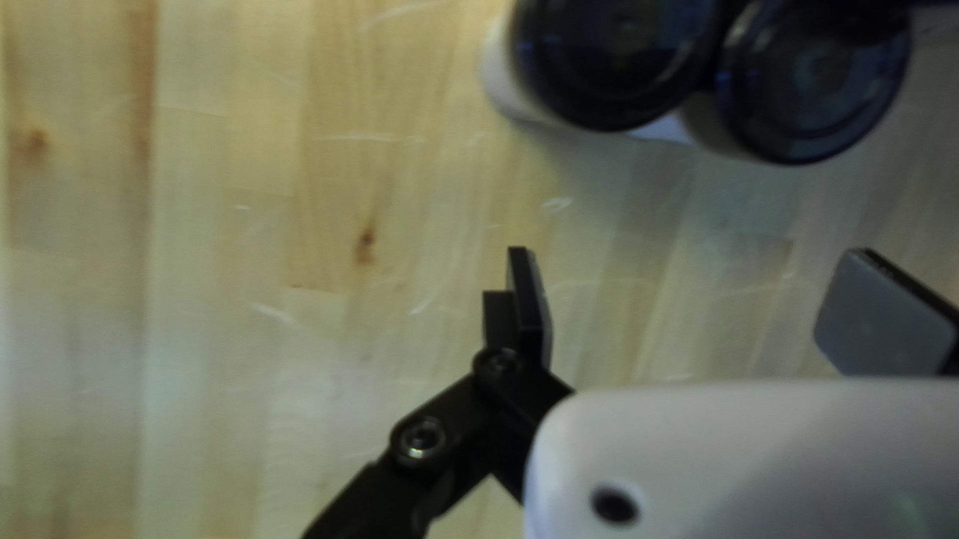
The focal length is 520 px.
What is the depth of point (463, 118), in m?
0.22
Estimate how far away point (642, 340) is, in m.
0.26
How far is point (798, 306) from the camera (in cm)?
25.6
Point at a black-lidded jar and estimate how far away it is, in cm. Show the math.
Position in the image: (619, 60)
Opposite edges: (510, 65), (707, 65)
Apparent size = 707 - 510 = 197 px
Actual size: about 4.3 cm
Depth = focal length * actual size / apparent size = 520 * 4.3 / 197 = 11.4 cm
